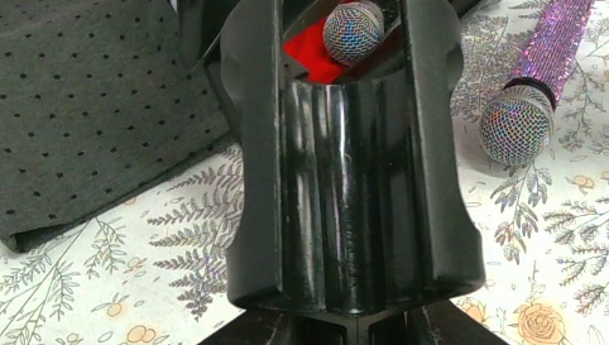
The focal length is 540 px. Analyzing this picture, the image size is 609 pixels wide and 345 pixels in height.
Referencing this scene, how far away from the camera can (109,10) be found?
480mm

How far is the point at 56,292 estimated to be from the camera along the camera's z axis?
350mm

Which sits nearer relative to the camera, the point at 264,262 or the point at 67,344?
the point at 264,262

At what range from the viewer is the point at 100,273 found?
35.6 cm

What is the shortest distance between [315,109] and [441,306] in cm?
4.7

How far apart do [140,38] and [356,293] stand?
0.440 m

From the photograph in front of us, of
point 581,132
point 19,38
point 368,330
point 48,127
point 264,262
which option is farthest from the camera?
point 19,38

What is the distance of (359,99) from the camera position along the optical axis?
0.088m

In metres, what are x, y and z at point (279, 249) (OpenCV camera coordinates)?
(-0.003, 0.011, 0.074)

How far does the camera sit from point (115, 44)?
1.544ft

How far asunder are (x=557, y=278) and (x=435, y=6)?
0.272 metres

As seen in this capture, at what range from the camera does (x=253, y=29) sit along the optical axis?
9.5 cm

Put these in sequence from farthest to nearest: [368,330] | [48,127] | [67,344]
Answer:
[48,127] > [67,344] > [368,330]

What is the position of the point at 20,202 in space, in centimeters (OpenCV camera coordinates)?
(-18.1, 2.0, 37.1)

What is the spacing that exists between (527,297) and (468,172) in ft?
0.343

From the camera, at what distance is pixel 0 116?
41.8cm

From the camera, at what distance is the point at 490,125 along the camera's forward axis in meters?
0.354

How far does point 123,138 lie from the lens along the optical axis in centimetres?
42.3

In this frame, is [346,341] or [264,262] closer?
[264,262]

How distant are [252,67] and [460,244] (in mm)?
44

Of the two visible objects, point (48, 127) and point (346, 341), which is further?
point (48, 127)

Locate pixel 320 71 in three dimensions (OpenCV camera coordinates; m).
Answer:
(0.014, -0.083, 0.455)

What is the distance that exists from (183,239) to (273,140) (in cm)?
29.9
